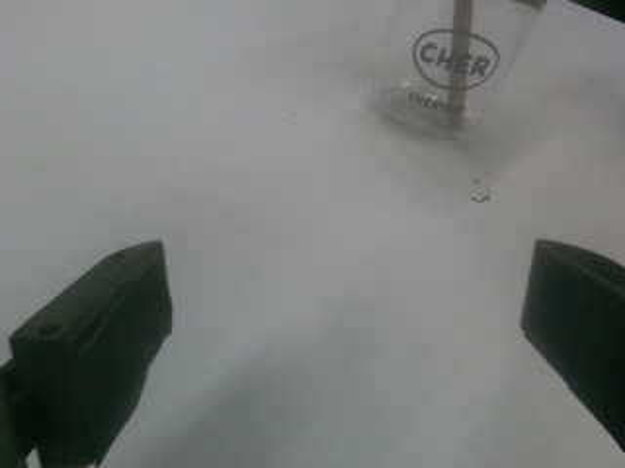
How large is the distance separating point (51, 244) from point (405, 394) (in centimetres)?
14.5

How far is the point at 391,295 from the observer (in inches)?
6.87

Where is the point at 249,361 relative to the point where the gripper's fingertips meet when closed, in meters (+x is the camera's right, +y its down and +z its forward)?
(-0.029, 0.037, 0.032)

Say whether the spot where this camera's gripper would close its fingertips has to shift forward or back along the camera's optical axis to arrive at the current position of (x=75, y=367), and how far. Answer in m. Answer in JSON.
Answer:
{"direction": "back", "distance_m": 0.054}

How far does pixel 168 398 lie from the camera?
0.133 metres

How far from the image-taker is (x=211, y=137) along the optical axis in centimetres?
22.5

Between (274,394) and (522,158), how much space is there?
0.211 metres

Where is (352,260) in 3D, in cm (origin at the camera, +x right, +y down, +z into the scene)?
(1.7, 1.1, 18.4)

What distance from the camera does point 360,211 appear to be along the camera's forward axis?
0.205 meters

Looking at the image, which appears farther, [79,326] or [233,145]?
[233,145]

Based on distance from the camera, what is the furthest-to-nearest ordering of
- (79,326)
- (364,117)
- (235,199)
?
(364,117) > (235,199) > (79,326)

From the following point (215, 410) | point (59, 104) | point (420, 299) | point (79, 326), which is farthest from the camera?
point (59, 104)

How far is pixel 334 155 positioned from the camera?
0.232 metres

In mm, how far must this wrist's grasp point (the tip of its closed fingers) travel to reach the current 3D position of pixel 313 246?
72

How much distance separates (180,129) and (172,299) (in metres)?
0.107

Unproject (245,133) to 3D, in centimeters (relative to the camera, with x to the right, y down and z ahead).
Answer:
(-3.7, -5.5, 23.2)

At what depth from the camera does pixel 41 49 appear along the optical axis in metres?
0.255

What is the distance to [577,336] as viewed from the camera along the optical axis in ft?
0.262

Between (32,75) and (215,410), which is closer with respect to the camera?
(215,410)

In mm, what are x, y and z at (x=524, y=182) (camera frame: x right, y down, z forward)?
(121, -30, 244)

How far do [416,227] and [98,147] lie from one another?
0.525 ft

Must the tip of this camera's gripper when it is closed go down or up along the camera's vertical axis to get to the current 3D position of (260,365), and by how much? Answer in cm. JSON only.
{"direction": "down", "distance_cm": 3.8}

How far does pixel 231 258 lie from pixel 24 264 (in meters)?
0.077

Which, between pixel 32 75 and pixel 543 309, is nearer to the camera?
pixel 543 309

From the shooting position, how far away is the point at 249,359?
0.479ft

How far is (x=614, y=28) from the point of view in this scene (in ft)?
1.554

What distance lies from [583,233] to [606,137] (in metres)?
0.118
